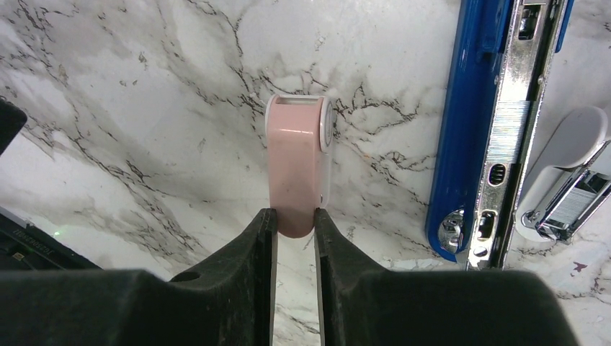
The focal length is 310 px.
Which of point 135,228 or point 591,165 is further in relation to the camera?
point 135,228

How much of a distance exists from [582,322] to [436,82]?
16.1 cm

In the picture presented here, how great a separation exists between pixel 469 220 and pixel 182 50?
0.524ft

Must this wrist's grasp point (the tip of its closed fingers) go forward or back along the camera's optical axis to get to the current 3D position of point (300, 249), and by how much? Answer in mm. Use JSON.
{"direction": "forward", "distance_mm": 45}

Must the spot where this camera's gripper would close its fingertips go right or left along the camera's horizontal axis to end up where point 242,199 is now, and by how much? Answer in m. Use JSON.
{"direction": "left", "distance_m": 0.034}

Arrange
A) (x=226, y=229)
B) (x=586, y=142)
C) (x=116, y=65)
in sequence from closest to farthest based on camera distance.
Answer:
(x=586, y=142)
(x=116, y=65)
(x=226, y=229)

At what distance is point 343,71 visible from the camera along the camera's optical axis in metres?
0.148

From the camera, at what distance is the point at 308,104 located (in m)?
0.138

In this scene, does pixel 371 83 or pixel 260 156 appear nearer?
pixel 371 83

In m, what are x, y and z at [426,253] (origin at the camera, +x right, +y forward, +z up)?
(0.068, 0.177, -0.045)

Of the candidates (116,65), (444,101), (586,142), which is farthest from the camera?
(116,65)

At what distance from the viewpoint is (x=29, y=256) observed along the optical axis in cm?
23.1

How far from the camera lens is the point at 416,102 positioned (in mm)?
146

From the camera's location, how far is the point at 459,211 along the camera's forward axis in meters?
0.153

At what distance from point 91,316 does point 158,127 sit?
167 millimetres

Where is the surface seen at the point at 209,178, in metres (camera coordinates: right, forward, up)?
(-0.058, 0.186, -0.002)

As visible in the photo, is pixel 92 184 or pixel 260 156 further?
pixel 92 184

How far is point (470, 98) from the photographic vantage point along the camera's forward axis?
132mm

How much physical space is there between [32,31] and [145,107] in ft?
0.239

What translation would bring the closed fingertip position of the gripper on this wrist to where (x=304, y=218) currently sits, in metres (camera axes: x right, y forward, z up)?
(0.004, -0.009, 0.000)

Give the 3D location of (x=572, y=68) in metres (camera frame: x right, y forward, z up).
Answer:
(0.110, 0.129, 0.044)

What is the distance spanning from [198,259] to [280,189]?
113mm

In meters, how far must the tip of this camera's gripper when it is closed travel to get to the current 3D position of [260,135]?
0.049

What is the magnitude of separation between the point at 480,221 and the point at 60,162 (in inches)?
9.85

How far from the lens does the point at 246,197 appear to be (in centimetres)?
18.6

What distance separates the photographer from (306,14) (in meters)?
0.141

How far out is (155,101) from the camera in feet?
0.569
